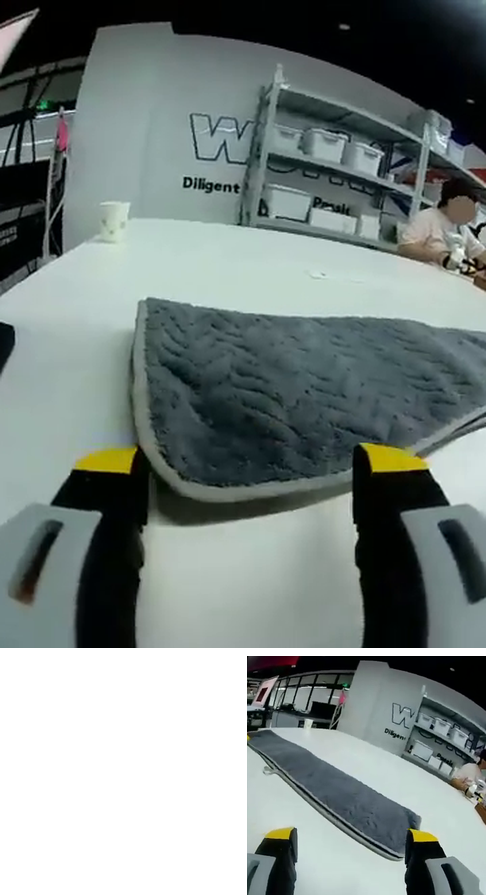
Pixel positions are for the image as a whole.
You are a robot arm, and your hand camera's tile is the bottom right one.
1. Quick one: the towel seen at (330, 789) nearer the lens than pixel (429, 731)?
yes
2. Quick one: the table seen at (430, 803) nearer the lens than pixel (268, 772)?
no
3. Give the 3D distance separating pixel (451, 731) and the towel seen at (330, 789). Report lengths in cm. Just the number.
239.7
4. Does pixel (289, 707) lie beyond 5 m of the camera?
no
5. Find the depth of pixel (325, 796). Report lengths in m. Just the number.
0.257
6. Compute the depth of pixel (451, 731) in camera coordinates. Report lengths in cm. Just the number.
180.7
